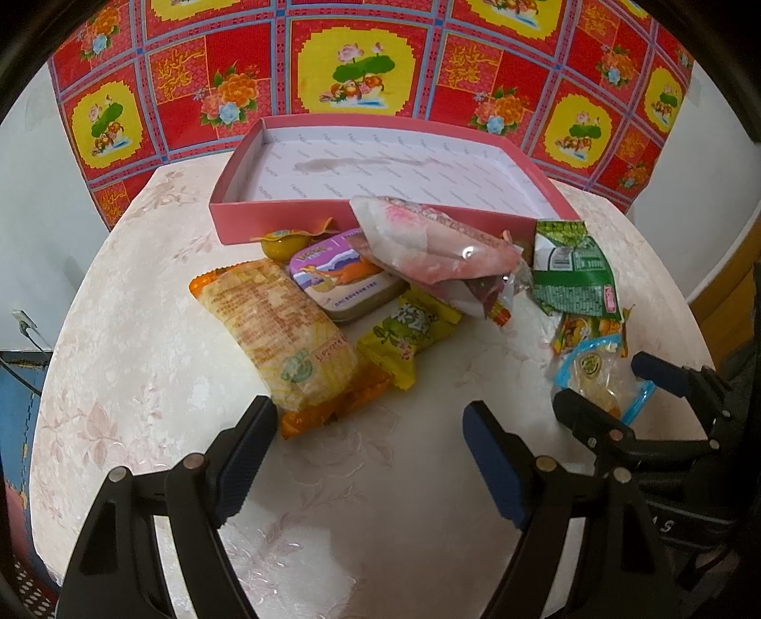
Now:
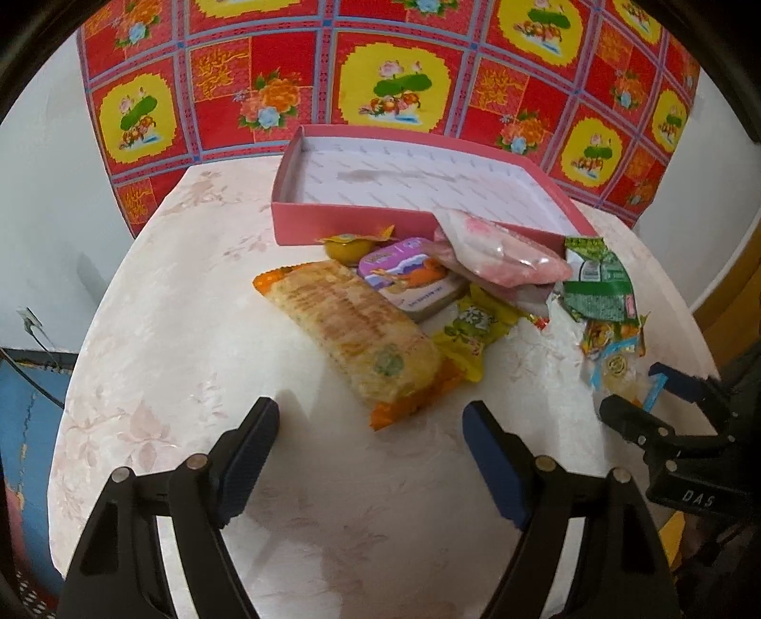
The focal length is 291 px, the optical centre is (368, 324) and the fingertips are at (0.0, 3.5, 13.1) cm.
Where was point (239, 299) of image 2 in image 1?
[182, 301]
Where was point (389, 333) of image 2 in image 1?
[303, 336]
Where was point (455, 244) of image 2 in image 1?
[372, 237]
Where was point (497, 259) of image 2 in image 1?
[421, 251]
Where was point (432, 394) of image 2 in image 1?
[349, 402]
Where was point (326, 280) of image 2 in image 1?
[254, 281]
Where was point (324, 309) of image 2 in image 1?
[244, 312]
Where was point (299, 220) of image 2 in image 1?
[239, 219]
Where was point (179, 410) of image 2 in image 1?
[125, 411]
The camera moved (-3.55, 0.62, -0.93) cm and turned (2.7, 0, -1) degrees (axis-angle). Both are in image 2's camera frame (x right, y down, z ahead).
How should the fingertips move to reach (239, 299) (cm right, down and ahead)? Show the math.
Same point in image 1: (182, 301)
Lens distortion: too large to triangulate
Estimated depth ≈ 15.4 cm
Right of the camera ≈ -7.3 cm
Down from the camera ≈ -1.4 cm
From the fingertips = (right, down, depth) - fingertips = (-7.3, -1.4, 15.4) - (0.0, 3.5, 13.1) = (-7.3, -4.9, 2.3) cm
If I closed now, would that point be between the fingertips? no
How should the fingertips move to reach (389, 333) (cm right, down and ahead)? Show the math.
Same point in image 1: (303, 336)
Lens distortion: small
With the camera's turn undone = (303, 336) rotated by (-2.7, 0, 1) degrees = (302, 349)
Disparity in x = 302 - 389 = -87 px
Pixels from centre = 302 - 368 = -66 px
Depth = (focal length * move right - pixels from centre * move ahead) / disparity = (291 * (-3.55) - (-66) * (-0.93)) / (-87) = (-1033.05 - 61.38) / (-87) = -1094.43 / (-87) = 12.6 cm
Right of the camera = (x - centre x) * depth / focal length = (389 - 368) * 12.6 / 291 = 0.9 cm
Down from the camera = (y - centre y) * depth / focal length = (333 - 324) * 12.6 / 291 = 0.4 cm
From the fingertips = (right, down, depth) - fingertips = (0.9, 0.4, 12.6) - (0.0, 3.5, 13.1) = (0.9, -3.1, -0.5) cm
If I closed now, would that point be between the fingertips? no
